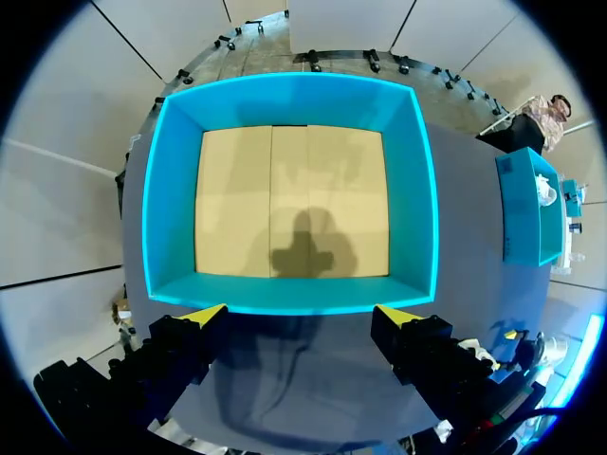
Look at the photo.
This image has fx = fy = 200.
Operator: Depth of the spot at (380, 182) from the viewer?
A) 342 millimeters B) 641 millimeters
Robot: A) 342 millimeters
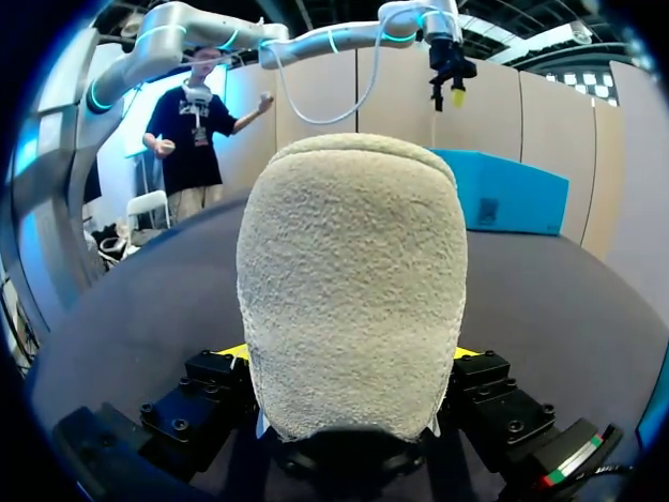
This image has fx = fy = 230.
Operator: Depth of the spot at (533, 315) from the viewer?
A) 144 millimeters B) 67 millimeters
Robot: A) 144 millimeters
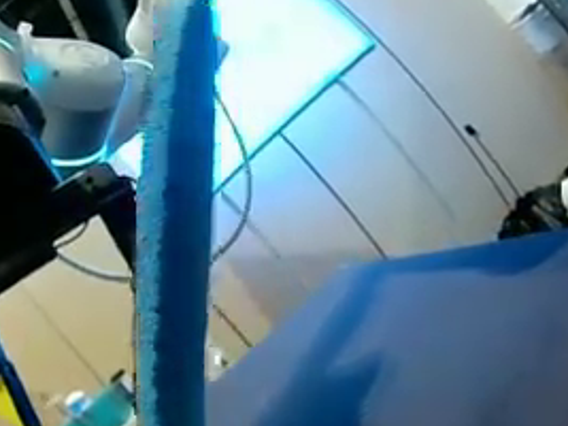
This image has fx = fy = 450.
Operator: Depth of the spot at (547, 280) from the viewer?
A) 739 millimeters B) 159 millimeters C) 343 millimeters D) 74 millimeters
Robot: C) 343 millimeters
